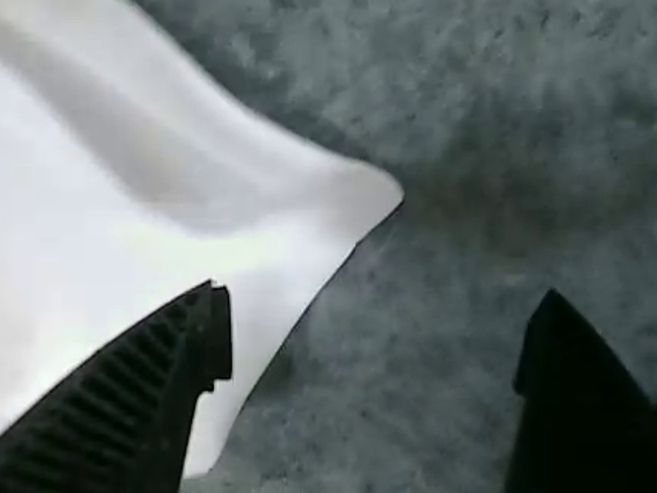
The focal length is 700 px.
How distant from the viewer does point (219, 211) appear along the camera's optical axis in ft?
0.48

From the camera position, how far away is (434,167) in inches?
5.43

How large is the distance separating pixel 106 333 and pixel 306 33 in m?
0.09

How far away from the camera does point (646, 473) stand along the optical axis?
0.09 meters

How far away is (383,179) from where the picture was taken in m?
0.14

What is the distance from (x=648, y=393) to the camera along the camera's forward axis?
173mm

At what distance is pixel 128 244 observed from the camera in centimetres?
15.4

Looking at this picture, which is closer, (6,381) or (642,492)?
(642,492)

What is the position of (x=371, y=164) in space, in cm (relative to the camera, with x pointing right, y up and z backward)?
(0.8, 1.6, -13.8)

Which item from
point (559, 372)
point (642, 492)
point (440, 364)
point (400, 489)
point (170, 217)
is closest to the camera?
point (642, 492)

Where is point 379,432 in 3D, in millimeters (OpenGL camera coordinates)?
(13, -49, -189)

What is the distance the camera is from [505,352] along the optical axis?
0.17 meters

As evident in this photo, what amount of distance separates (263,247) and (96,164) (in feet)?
0.13

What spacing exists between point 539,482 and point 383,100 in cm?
7.2

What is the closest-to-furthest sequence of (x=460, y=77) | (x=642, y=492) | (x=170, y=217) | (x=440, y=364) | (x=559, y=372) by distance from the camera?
(x=642, y=492) < (x=559, y=372) < (x=460, y=77) < (x=170, y=217) < (x=440, y=364)

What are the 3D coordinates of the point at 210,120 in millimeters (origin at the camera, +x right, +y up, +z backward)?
(-23, 24, -133)

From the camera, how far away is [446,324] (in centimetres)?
16.3

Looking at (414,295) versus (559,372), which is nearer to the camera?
(559,372)

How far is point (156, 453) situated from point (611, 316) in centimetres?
10.7

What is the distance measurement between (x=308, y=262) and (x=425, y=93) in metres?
0.05

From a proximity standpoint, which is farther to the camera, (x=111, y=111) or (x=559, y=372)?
(x=111, y=111)

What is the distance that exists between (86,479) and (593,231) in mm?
107

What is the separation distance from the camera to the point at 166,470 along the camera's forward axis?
0.10m
